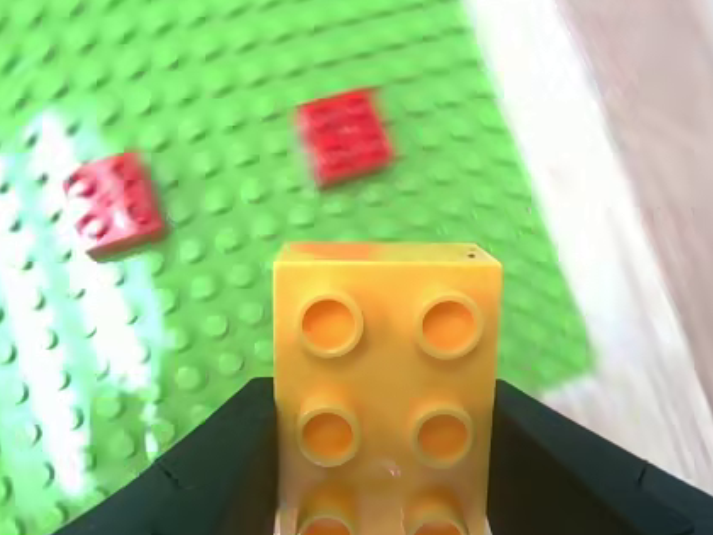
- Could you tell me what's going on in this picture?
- A dark gripper holds a yellow-orange toy brick above a green studded baseplate with two red bricks on it.
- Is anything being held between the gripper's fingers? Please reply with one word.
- Yes
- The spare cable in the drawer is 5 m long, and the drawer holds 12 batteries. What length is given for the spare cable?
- The spare cable is 5 m long.
- What's the spatial distance between the yellow brick located at (386, 450) and the spot at (263, 112)? Use metres.
- Looks like 0.213 metres.
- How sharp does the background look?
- Blurry, with bright glare
